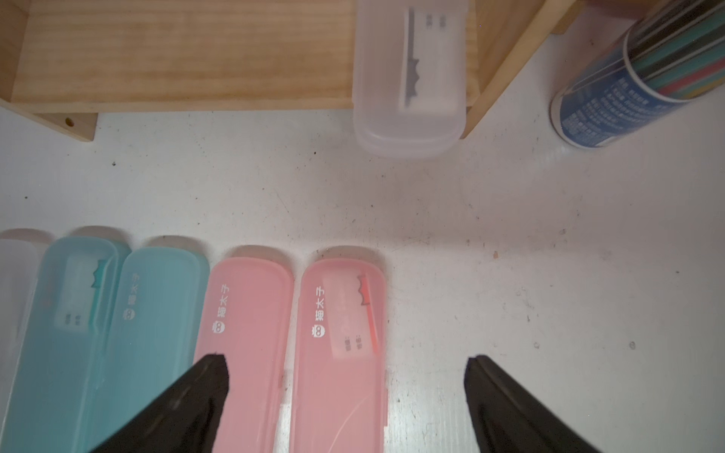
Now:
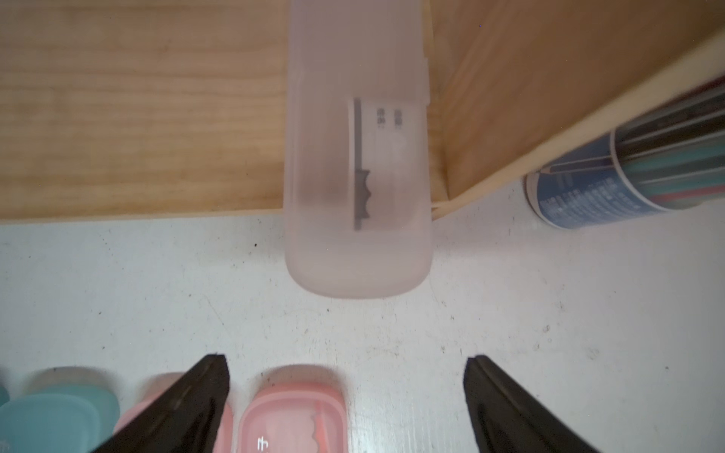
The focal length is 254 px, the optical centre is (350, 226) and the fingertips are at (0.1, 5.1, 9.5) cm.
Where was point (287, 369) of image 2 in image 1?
[337, 249]
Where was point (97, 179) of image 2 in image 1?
[214, 74]
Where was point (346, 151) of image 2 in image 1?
[402, 44]
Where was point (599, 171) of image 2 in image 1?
[613, 75]
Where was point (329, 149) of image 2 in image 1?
[388, 44]
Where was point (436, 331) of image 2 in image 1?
[463, 227]
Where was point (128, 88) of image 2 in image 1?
[237, 12]
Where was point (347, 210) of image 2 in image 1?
[400, 89]
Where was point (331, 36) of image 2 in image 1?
out of view
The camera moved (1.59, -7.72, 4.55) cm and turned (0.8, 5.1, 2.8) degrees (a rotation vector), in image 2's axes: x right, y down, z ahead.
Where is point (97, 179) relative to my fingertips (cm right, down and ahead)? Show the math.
In image 1: (214, 74)
Lens distortion: small, but non-square pixels can throw off triangulation
Depth by eye ≈ 14.1 cm
Right of the camera ≈ -14.1 cm
Down from the camera ≈ -2.4 cm
From the fingertips = (right, down, depth) − fingertips = (-14.1, -2.4, 14.1) − (0.1, 5.1, 9.5) = (-14.2, -7.5, 4.6) cm
Is that point where the fingertips would close? no
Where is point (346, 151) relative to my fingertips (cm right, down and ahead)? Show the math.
In image 1: (402, 44)
Lens distortion: small, but non-square pixels can throw off triangulation
Depth by eye ≈ 13.2 cm
Right of the camera ≈ -0.2 cm
Down from the camera ≈ -3.6 cm
From the fingertips = (right, down, depth) − fingertips = (-0.2, -3.6, 13.2) − (0.1, 5.1, 9.5) = (-0.3, -8.7, 3.7) cm
Is that point where the fingertips would close? no
